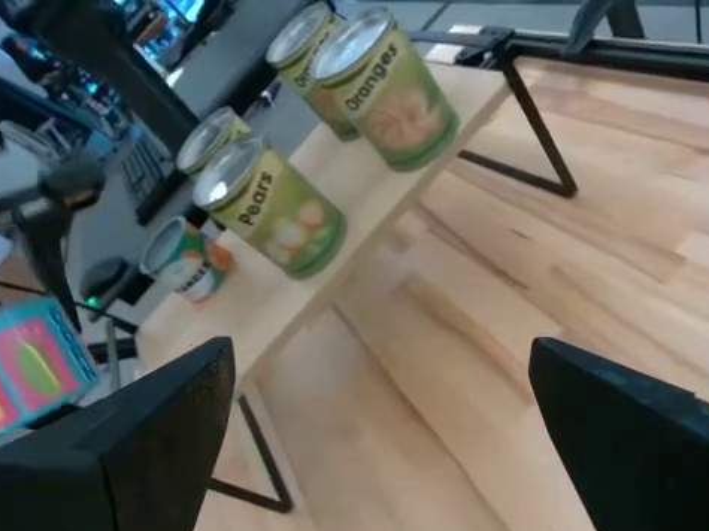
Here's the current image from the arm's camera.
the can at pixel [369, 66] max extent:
11 centimeters
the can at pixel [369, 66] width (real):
6 centimeters
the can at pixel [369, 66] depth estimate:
31 centimeters
